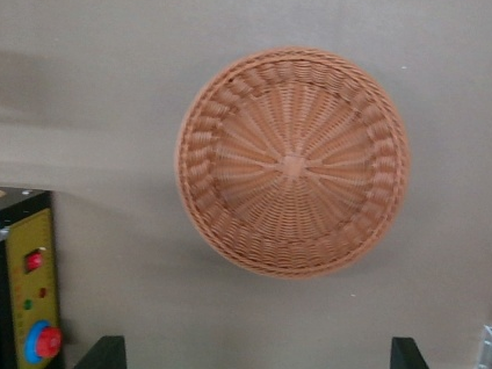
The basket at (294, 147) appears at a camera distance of 597 millimeters.
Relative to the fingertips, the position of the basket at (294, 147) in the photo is higher.
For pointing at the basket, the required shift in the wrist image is up.
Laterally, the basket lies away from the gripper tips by 13 millimeters to the right.
